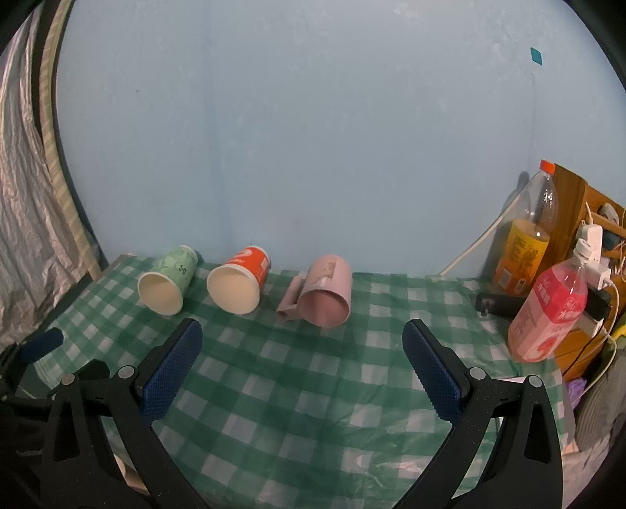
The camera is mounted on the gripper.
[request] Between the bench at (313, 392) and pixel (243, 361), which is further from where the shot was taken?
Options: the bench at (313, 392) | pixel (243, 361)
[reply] pixel (243, 361)
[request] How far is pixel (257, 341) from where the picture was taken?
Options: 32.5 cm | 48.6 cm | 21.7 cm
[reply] 32.5 cm
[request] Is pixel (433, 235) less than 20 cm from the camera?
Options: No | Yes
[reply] No
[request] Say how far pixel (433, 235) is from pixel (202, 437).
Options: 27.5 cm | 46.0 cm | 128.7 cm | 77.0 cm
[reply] 46.0 cm
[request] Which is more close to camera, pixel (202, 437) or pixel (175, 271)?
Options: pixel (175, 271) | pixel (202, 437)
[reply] pixel (202, 437)
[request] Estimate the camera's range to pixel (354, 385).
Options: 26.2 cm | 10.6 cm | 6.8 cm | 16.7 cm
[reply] 26.2 cm
